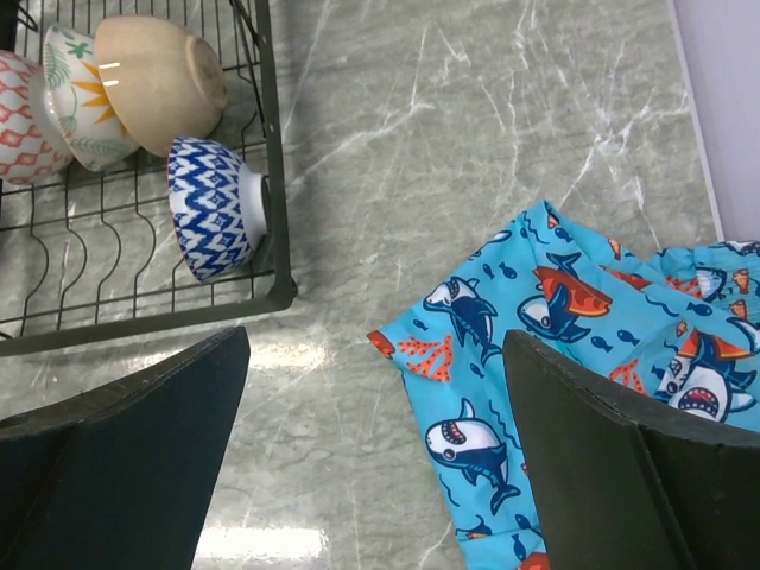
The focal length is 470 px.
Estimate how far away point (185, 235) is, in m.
0.324
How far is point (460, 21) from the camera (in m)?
0.475
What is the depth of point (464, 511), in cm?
34.1
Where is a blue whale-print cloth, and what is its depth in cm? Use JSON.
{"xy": [660, 325], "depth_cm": 32.0}
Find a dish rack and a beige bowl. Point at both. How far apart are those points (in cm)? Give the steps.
Dish rack: at (93, 270), depth ~ 43.2 cm
Beige bowl: at (162, 76), depth ~ 36.2 cm
Offset in the image plane ~ 17.9 cm
Depth offset = 43.2 - 36.2 = 7.0 cm
Distance = sqrt(offset in the image plane**2 + depth offset**2) = sqrt(17.9**2 + 7.0**2) = 19.2 cm
